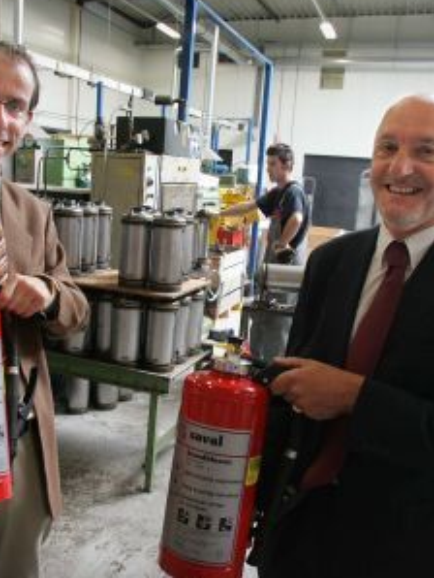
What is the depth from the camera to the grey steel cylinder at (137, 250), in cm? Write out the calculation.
Opposite edges: (138, 206), (132, 285)
Physical size across the view ≈ 35.9 cm
Apparent size = √((138 − 132)² + (285 − 206)²) = 79 px
Focal length ≈ 570 px
Depth = focal length × physical size / apparent size = 570 × 35.9 / 79 = 259.0 cm
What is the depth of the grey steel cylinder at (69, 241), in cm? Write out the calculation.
Opposite edges: (68, 204), (72, 273)
Physical size across the view ≈ 33.1 cm
Apparent size = √((72 − 68)² + (273 − 204)²) = 69 px
Depth = focal length × physical size / apparent size = 570 × 33.1 / 69 = 273.4 cm
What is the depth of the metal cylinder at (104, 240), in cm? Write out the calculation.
Opposite edges: (105, 204), (103, 269)
Physical size across the view ≈ 33.4 cm
Apparent size = √((105 − 103)² + (269 − 204)²) = 65 px
Depth = focal length × physical size / apparent size = 570 × 33.4 / 65 = 292.9 cm
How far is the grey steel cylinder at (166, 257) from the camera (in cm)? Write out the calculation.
Opposite edges: (168, 214), (164, 290)
Physical size across the view ≈ 34.3 cm
Apparent size = √((168 − 164)² + (290 − 214)²) = 76 px
Depth = focal length × physical size / apparent size = 570 × 34.3 / 76 = 257.2 cm
